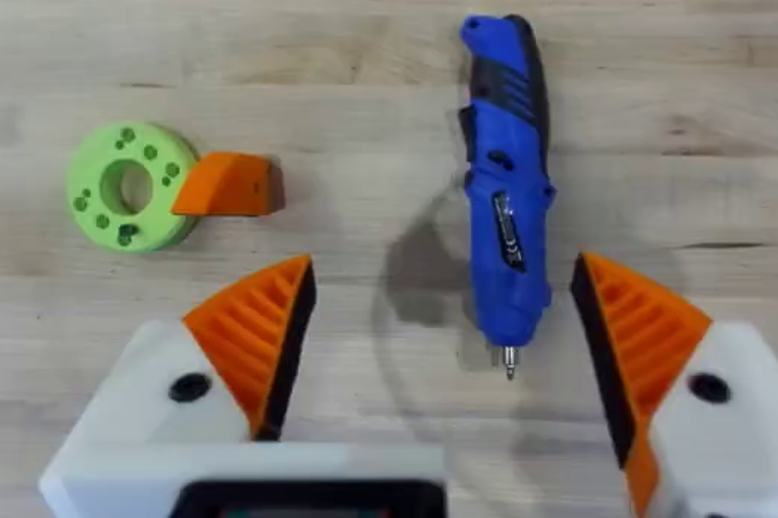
depth at the blue screwdriver ... 12.7 inches
the blue screwdriver span ... 7.9 inches
the blue screwdriver width estimate ... 2.1 inches
